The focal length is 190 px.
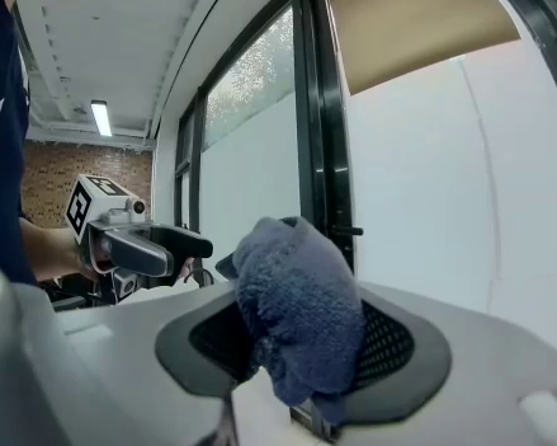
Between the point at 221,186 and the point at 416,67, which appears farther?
the point at 221,186

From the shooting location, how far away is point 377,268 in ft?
1.854

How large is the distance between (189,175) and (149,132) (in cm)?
254.4

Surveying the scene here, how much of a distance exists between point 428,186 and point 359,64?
0.479 metres

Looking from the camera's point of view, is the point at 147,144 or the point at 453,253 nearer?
the point at 453,253

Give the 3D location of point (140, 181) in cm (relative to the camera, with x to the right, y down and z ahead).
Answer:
(-290.4, -75.2, 352.2)

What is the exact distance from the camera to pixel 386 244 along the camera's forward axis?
53.6cm

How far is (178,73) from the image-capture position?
158.4 cm

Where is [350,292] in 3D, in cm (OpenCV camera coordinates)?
(3.4, 3.4, 8.7)

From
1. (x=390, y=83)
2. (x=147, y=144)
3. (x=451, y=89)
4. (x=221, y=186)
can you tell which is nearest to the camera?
(x=451, y=89)

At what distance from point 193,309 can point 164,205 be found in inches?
120.27

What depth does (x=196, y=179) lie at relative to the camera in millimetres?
1975

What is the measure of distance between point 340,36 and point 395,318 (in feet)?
2.909

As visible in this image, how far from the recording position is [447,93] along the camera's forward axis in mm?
313

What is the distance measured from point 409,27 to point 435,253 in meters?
0.700

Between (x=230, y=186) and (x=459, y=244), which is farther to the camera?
(x=230, y=186)

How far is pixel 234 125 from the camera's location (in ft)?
4.255

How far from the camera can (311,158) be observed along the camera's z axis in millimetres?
659

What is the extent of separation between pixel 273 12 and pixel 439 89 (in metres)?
1.265

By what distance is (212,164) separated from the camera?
65.25 inches

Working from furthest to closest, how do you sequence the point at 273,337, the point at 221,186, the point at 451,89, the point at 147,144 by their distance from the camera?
the point at 147,144 → the point at 221,186 → the point at 451,89 → the point at 273,337

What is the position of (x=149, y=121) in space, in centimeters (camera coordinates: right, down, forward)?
(-257.8, -182.9, 303.4)

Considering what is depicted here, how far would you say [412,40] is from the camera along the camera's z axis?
0.319 m
